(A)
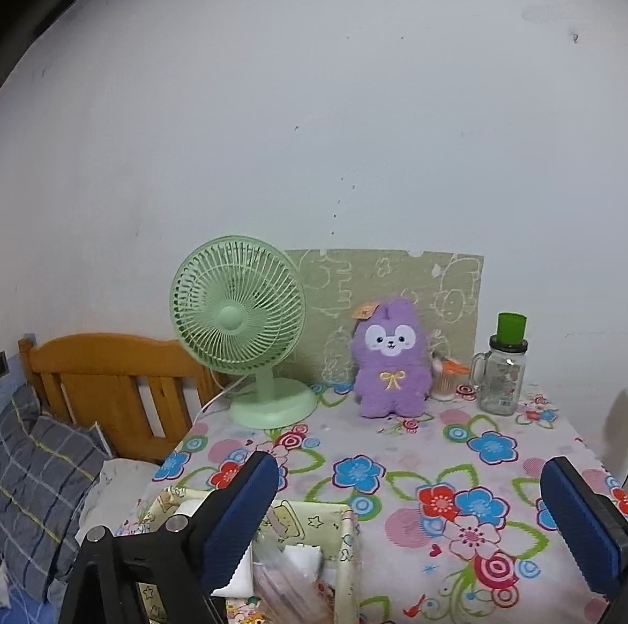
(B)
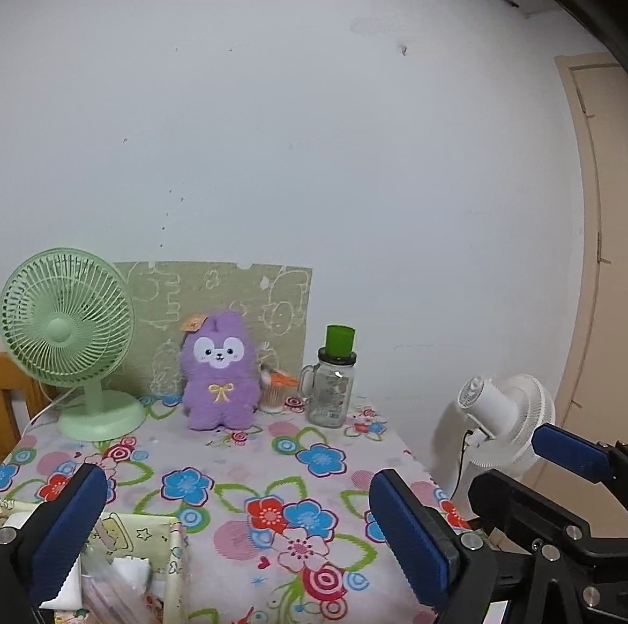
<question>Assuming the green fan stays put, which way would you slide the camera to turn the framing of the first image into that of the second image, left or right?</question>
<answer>Right</answer>
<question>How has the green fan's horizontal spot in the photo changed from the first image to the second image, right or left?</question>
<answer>Left</answer>
